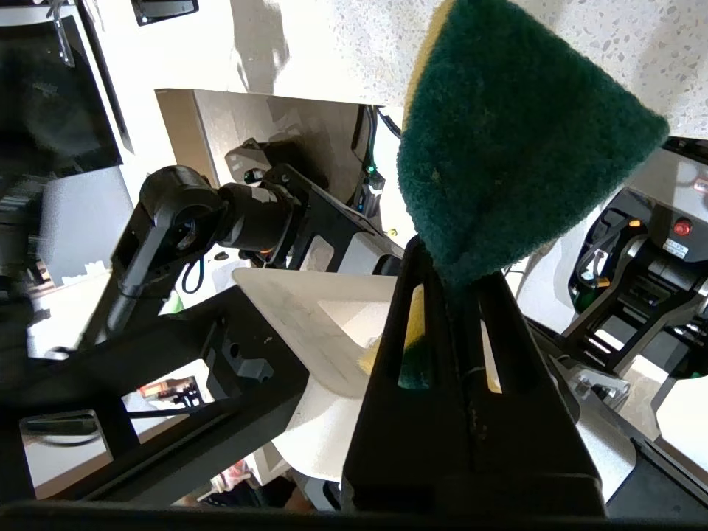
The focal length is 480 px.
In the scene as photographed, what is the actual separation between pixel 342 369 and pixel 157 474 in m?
0.104

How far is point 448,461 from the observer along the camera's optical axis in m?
0.074

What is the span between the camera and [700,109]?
0.215m

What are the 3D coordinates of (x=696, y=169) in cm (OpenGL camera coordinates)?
(57.5, 16.1, -74.1)

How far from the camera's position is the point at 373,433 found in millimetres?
79

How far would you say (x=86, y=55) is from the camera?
122.8cm

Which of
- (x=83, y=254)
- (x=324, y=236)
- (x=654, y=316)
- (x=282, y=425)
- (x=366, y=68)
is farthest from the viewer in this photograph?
(x=83, y=254)

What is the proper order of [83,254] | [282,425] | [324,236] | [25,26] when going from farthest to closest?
[83,254] → [25,26] → [324,236] → [282,425]

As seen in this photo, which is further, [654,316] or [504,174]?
[654,316]

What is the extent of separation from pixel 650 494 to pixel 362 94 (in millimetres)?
394

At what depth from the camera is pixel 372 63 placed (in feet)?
1.287

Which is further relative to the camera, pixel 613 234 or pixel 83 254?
pixel 83 254

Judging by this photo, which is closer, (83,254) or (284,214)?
(284,214)

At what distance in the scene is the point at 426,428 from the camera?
0.079 metres

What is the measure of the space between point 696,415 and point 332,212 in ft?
2.786

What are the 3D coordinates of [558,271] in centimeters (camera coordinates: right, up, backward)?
(47.1, -1.5, -105.6)

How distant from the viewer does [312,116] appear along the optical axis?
2.170 metres

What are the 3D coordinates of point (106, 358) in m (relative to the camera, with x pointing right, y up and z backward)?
(-0.137, -0.052, -0.276)

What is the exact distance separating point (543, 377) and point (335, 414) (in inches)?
7.34

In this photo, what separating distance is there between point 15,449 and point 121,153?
133.5 centimetres

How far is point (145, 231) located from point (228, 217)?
9.4 cm

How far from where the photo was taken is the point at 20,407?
0.854 ft

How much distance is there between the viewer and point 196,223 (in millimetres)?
566
